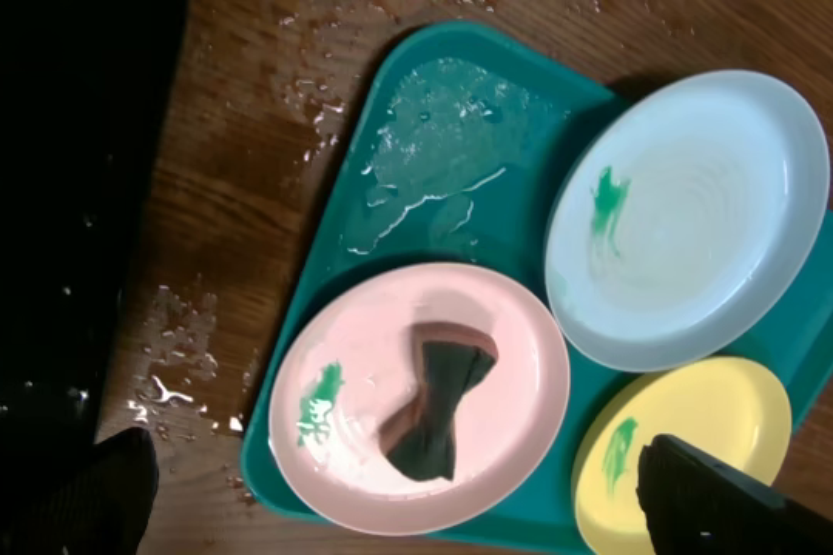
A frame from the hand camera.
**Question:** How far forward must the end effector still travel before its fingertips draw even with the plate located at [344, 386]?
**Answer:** 174 mm

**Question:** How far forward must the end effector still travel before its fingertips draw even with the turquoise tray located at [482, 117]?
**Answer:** 215 mm

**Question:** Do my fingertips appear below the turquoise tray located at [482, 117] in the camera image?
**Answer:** Yes

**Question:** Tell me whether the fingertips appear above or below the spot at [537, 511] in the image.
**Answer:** Above

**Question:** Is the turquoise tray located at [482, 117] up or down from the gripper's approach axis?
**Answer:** Up

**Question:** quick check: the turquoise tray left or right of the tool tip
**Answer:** Right

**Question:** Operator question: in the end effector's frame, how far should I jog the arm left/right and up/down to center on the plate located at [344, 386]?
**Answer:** Left: 33 mm and down: 120 mm

